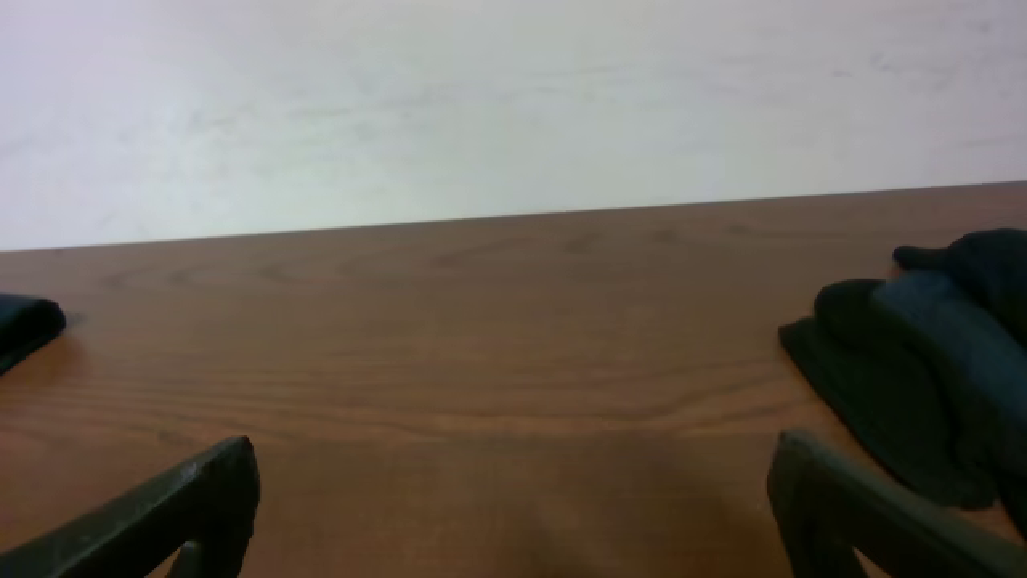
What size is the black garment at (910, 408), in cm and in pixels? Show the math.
True size ~ 16.6 cm
Edge pixels: (817, 299), (991, 503)
Size in the image = sqrt((991 - 817)**2 + (503 - 299)**2) = 268 px
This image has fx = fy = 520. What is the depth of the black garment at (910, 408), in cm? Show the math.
Depth = focal length * true size / size in the image = 520 * 16.6 / 268 = 32.2 cm
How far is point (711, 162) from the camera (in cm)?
56.4
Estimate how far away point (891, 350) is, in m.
0.323
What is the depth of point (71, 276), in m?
0.610
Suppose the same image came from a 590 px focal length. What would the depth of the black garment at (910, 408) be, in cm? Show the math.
Depth = focal length * true size / size in the image = 590 * 16.6 / 268 = 36.5 cm
